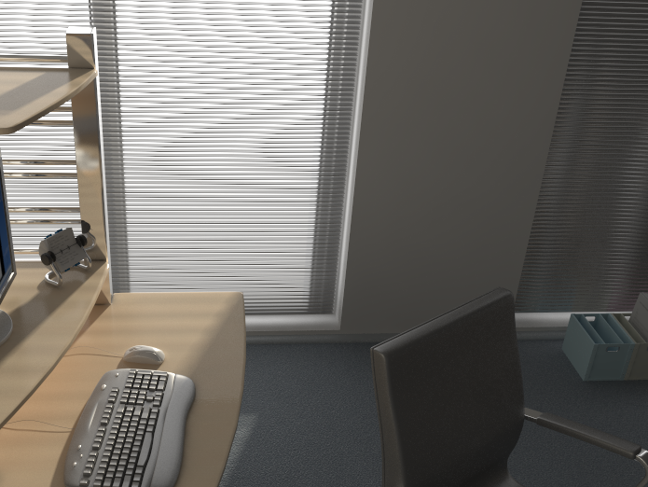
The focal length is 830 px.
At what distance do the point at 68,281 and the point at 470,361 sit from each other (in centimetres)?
115

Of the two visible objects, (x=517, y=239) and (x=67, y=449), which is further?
(x=517, y=239)

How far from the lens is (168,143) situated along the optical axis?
3.32 m

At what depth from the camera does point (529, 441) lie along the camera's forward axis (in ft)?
10.7

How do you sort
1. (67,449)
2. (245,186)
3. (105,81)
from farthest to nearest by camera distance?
1. (245,186)
2. (105,81)
3. (67,449)

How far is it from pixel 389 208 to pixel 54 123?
1603 millimetres

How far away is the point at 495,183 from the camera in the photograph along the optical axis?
11.6ft

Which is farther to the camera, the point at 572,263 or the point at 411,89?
the point at 572,263

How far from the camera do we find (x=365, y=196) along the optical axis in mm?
3465

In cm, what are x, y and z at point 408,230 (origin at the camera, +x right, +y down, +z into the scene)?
(36, -5, 357)

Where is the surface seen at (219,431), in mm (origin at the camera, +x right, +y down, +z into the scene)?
(-264, 475, 2061)

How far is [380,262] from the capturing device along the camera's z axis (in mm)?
3626

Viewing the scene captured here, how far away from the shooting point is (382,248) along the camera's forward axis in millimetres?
3595

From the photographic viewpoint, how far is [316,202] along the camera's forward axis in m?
3.53

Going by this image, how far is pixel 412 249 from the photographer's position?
3619 millimetres

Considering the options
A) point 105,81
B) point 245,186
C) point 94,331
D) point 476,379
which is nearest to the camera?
point 476,379

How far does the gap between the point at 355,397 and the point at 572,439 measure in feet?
2.85

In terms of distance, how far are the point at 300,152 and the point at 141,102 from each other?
2.19ft

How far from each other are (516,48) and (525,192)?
0.62 meters

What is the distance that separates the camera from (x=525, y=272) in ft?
12.6

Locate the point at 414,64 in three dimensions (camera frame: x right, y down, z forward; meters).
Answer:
(0.35, -0.68, 3.24)

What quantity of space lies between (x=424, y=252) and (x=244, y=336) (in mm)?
1382
